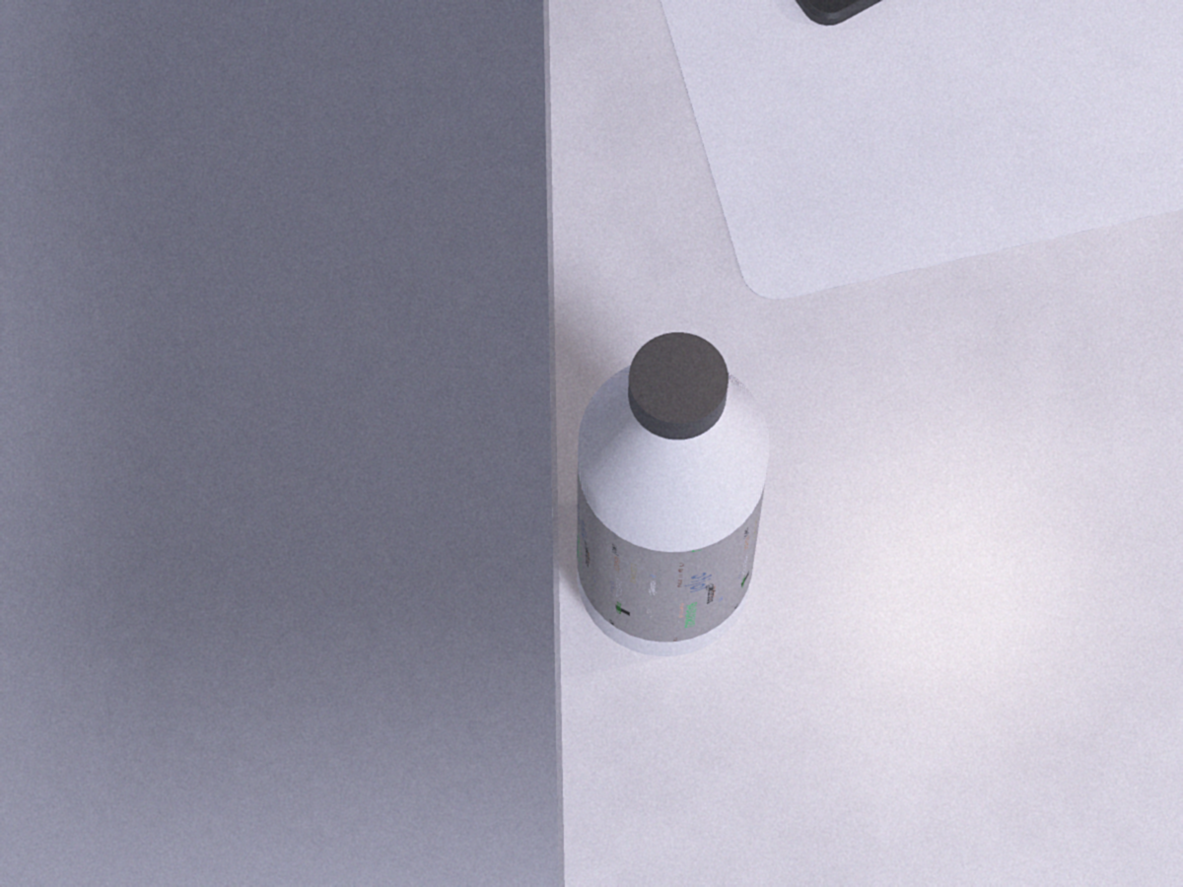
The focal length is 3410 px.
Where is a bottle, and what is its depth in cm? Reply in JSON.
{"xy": [669, 498], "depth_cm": 104.9}
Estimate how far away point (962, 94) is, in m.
1.251
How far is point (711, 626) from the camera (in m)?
1.151
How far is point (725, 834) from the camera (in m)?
1.143
